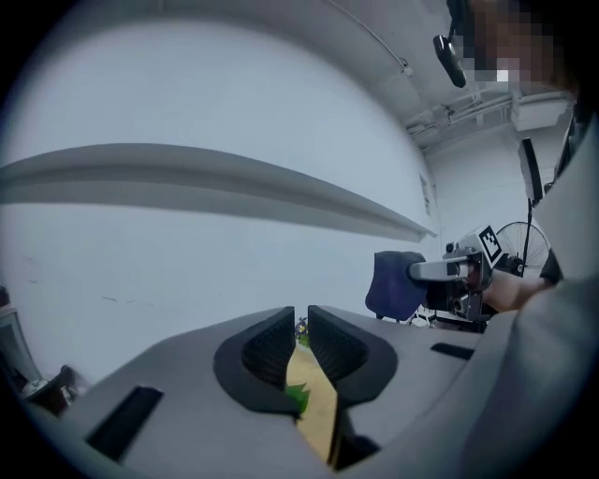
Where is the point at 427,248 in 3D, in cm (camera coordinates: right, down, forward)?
(199.3, 14.0, 176.9)

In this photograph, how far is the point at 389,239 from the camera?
1.099 metres

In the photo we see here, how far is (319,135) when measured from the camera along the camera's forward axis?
21.86 inches

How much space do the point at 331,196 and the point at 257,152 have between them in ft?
1.398

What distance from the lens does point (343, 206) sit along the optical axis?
0.816m

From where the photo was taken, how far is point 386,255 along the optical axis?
21.3 cm

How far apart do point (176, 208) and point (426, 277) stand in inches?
27.41

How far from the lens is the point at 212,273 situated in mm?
463

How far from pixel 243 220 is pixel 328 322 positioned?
528mm

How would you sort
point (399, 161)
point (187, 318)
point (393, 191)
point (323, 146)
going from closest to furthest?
point (187, 318) < point (323, 146) < point (393, 191) < point (399, 161)

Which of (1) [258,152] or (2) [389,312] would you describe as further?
(1) [258,152]

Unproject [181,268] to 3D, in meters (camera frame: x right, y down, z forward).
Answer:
(-0.421, 0.101, 0.407)

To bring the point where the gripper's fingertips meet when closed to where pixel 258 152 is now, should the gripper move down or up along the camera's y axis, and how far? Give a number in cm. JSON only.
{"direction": "up", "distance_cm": 34.2}

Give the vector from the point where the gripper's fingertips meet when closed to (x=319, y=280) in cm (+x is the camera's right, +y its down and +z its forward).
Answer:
(9.1, 15.5, 58.8)

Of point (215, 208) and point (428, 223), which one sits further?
point (428, 223)

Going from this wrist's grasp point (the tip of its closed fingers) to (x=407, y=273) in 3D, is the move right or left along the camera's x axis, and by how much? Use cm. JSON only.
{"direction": "right", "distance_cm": 16.1}

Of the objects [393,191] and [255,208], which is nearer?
[255,208]

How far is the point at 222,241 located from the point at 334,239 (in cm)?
55.4

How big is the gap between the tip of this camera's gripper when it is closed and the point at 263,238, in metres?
0.487

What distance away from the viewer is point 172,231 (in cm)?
39.8

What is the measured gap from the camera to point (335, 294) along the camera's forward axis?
2.457 ft

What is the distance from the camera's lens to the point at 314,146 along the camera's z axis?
531 millimetres

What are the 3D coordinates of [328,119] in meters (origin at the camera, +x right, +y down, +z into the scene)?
(0.147, -0.633, 0.601)

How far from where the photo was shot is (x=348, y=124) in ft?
2.264

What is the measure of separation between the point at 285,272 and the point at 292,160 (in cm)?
45.7

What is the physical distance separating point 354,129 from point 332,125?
21.4 cm

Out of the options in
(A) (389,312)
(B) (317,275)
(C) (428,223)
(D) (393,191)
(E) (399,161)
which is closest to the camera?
(A) (389,312)
